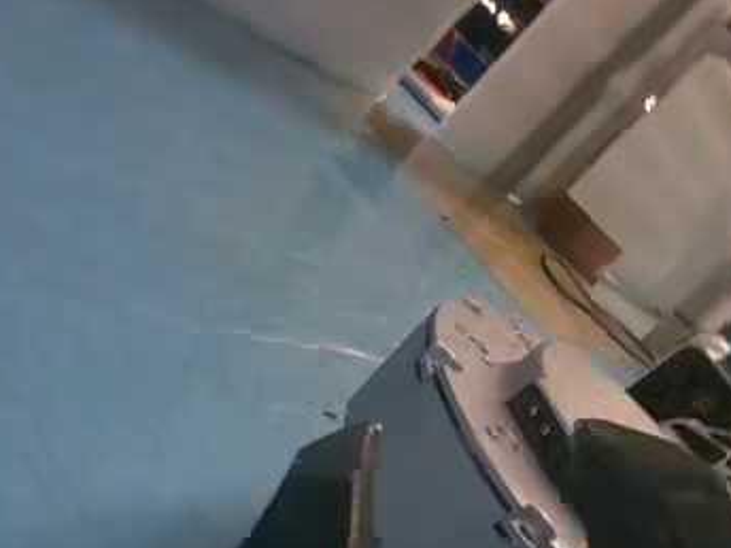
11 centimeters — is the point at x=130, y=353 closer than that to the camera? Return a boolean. False
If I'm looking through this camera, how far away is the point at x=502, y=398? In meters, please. The depth is 0.139 meters.
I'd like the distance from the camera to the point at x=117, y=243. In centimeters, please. About 27.6 centimeters from the camera.
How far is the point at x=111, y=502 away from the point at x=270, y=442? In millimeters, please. 73 millimeters or so.
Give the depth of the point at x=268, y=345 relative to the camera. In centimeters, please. It's about 29.5 centimeters away.
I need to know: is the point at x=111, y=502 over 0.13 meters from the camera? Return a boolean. True
